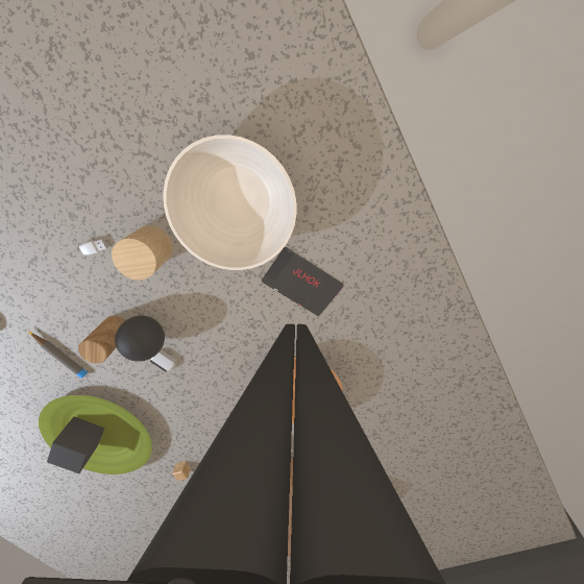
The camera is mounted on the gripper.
Q: How far must the end effector move forward until its tips are level with the marker?
A) 0.13 metres
B) 0.23 metres
A: B
Q: If we only count the gripper's forward direction, how far is the cylinder at pixel (142,252) from the fingertips?
A) 0.11 metres
B) 0.19 metres
C) 0.32 metres
A: B
Q: Along the gripper's pointing direction, would the card lie beyond a 0.3 metres advance?
A) Yes
B) No
A: B
Q: Tell me the sideways distance I'd have to cover to line up with the plug at pixel (164,361).
A) right 0.18 metres
B) left 0.18 metres
A: B
